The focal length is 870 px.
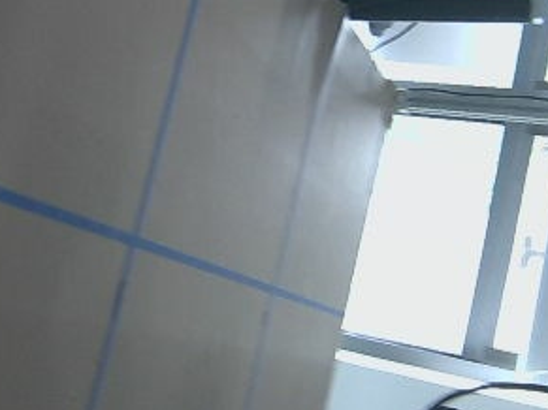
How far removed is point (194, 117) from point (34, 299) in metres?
0.24

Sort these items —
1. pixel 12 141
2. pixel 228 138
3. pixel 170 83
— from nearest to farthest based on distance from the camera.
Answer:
pixel 12 141
pixel 170 83
pixel 228 138

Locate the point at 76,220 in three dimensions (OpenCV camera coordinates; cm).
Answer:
(-14.4, 1.2, 62.5)

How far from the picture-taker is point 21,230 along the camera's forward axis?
57.3 centimetres

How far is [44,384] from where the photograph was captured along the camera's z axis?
0.61 m

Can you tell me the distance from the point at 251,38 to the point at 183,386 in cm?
33.5

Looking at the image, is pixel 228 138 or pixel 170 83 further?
pixel 228 138

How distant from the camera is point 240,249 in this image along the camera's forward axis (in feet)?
2.86

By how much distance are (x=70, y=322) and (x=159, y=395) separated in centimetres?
15.8

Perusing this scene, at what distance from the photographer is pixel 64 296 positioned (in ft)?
2.05

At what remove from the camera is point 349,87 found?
1092 mm

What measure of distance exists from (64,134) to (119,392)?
0.23 m

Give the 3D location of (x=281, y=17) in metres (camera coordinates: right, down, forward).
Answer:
(0.007, -0.192, 0.900)

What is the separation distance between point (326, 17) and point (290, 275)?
11.63 inches

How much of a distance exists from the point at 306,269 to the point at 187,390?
266mm

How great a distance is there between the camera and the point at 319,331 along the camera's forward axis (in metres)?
1.08

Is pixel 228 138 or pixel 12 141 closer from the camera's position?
pixel 12 141

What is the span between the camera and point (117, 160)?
2.175ft

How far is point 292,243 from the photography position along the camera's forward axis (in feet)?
3.24

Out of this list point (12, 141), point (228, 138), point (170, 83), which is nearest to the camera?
point (12, 141)

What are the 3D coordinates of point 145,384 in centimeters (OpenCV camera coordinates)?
(-10.8, 15.3, 73.8)

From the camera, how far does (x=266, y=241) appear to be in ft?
3.03
